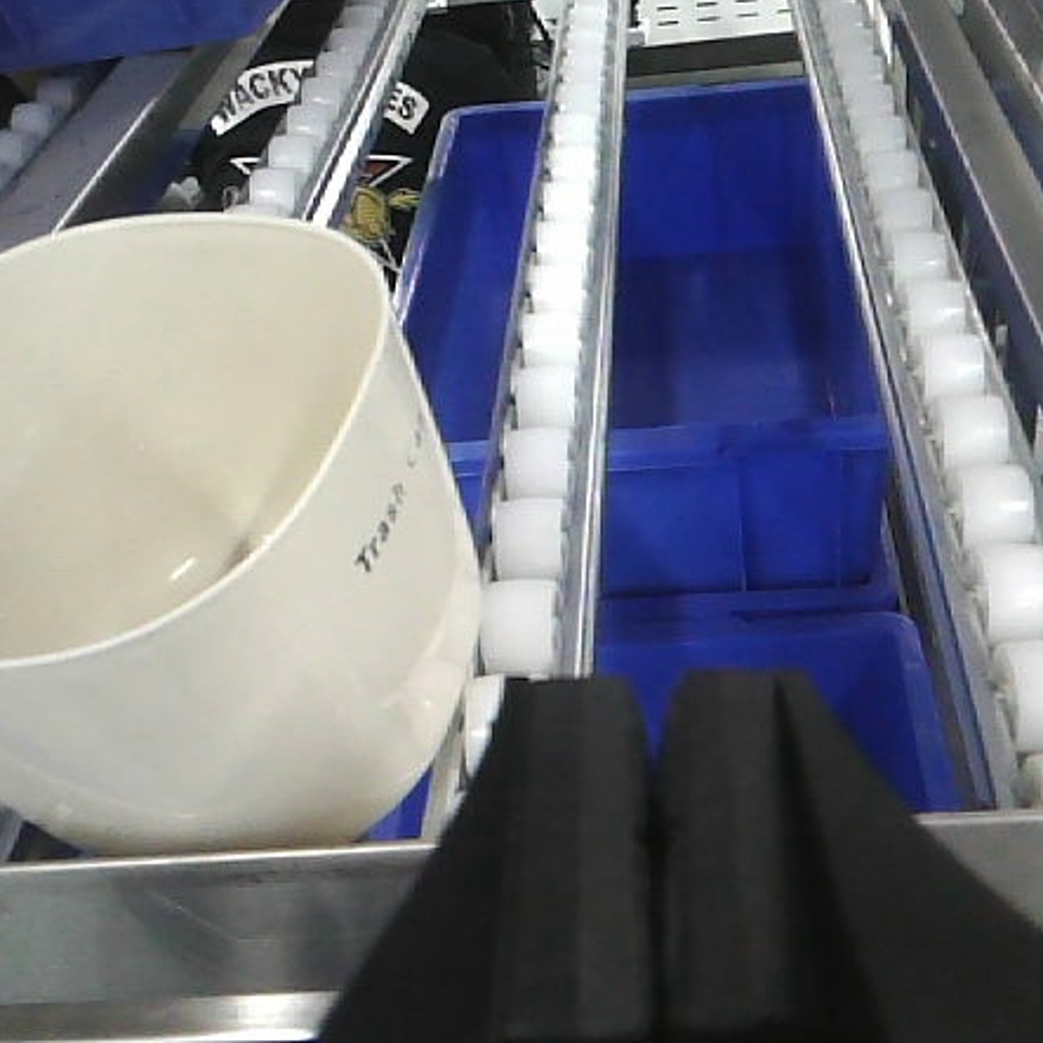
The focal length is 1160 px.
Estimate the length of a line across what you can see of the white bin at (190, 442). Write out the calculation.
True span: about 15.4 cm
Endpoints: (190, 215), (190, 851)
Span in pixels = 851 - 215 = 636 px
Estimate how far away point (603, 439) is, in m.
0.431
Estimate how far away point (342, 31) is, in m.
0.705
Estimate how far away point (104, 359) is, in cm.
32.1
